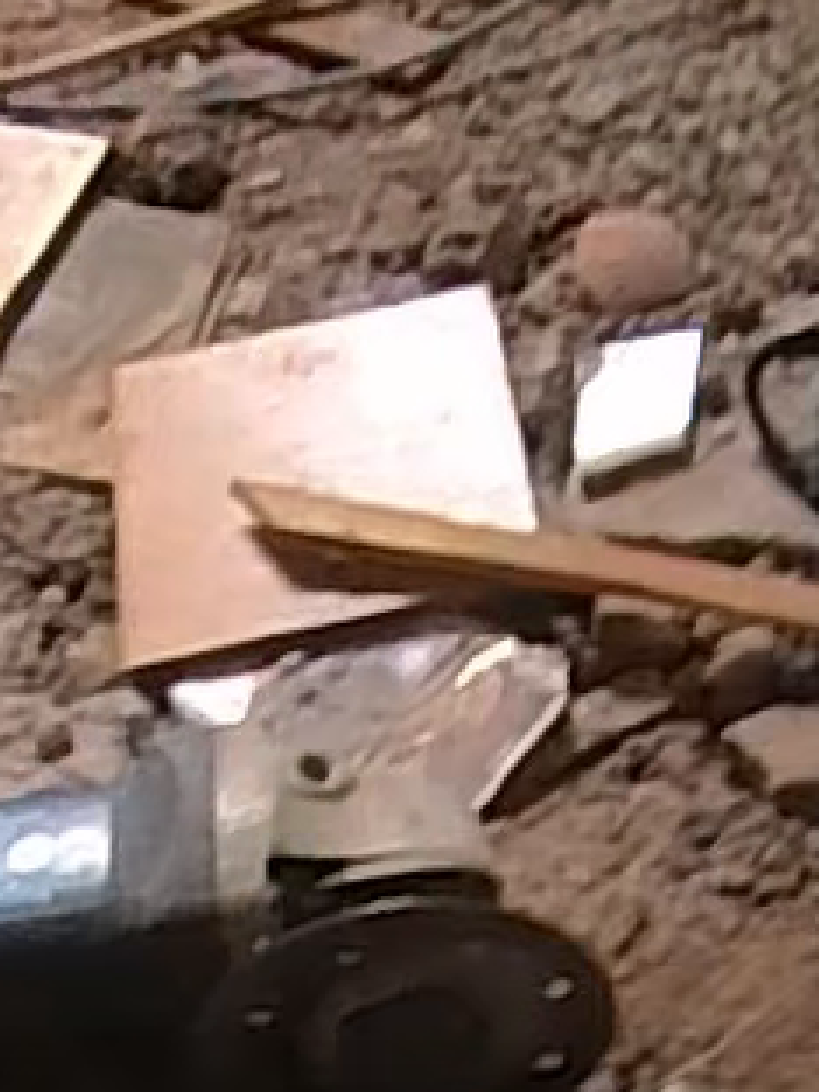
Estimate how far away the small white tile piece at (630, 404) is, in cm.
67.6
